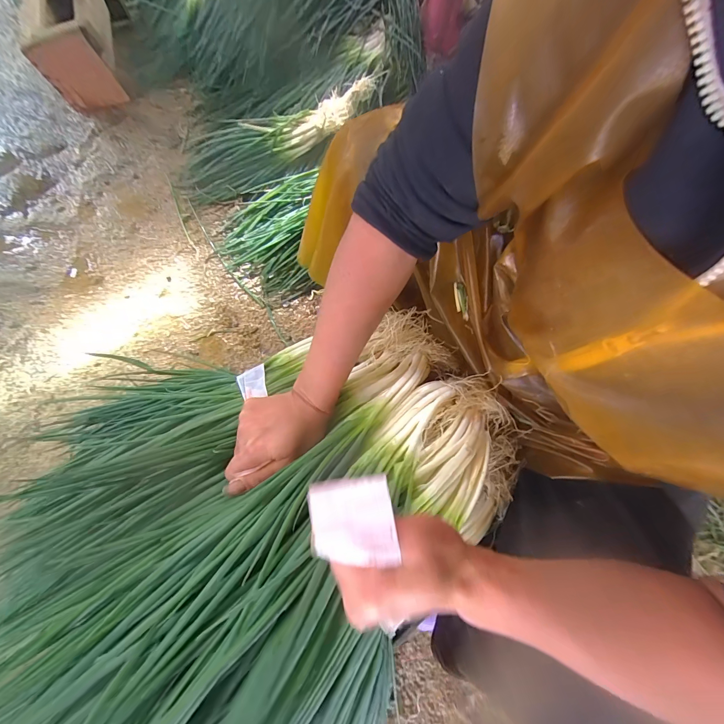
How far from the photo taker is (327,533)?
0.18m

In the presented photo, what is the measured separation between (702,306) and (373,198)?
21.5 cm

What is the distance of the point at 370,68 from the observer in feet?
2.52

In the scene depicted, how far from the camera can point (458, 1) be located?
77.0cm

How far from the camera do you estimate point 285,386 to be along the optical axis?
39.7cm

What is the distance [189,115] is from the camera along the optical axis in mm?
910

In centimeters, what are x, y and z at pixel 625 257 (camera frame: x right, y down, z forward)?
(13.1, -5.2, 16.0)

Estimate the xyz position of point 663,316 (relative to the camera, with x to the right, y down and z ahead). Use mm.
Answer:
(146, -22, 156)

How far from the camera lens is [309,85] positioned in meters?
0.79

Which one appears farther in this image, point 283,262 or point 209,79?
point 209,79

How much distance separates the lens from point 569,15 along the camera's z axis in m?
0.14

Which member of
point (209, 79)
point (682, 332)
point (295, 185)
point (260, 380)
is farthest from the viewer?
point (209, 79)

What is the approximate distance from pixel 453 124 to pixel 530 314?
0.458ft

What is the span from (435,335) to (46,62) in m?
1.19

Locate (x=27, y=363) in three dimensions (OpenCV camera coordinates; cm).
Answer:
(-76.6, 0.4, 74.0)

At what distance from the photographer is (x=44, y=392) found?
71.9 centimetres

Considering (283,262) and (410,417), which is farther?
(283,262)

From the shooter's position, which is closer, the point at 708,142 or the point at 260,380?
the point at 708,142

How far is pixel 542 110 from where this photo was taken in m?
0.17

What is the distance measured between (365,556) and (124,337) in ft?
2.67

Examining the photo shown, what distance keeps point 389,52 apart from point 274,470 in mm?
956

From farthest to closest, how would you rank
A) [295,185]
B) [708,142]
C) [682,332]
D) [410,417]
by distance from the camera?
[295,185], [410,417], [682,332], [708,142]

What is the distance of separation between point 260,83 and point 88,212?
1.826 feet
